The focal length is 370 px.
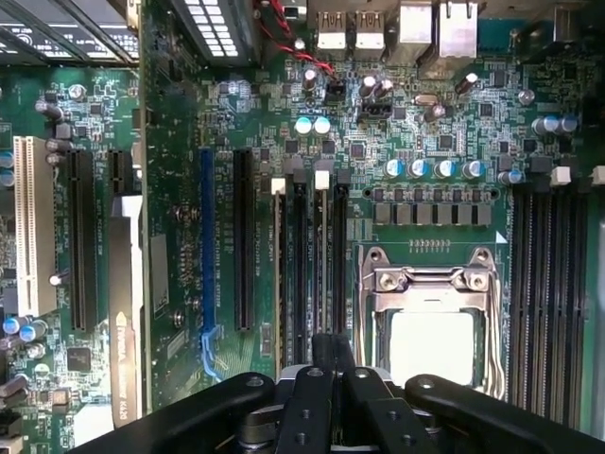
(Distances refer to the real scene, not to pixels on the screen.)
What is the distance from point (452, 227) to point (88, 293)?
189 mm

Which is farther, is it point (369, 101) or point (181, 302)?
point (369, 101)

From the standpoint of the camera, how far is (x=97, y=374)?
19.3 cm

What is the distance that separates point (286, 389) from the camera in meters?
0.106

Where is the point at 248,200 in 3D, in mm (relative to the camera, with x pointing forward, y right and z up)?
(188, -27, 16)

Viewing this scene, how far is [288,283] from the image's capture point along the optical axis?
7.50 inches

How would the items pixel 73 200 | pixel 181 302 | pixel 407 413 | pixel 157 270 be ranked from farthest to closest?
pixel 73 200, pixel 181 302, pixel 157 270, pixel 407 413

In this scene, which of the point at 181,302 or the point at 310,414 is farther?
the point at 181,302

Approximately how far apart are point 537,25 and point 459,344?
0.526 feet

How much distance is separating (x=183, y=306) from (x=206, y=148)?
0.079 meters

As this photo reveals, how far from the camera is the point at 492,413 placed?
0.282 feet

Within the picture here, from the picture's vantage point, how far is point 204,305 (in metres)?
0.185

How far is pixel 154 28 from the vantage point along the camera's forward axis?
0.408 feet

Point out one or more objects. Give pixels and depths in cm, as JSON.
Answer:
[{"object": "silver CPU socket", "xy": [430, 323], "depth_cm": 18.9}]

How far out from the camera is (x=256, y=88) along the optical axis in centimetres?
18.8

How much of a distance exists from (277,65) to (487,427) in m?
0.174

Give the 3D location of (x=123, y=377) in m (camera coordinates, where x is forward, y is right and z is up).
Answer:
(0.122, -0.059, -0.049)

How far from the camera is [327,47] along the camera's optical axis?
0.173 m
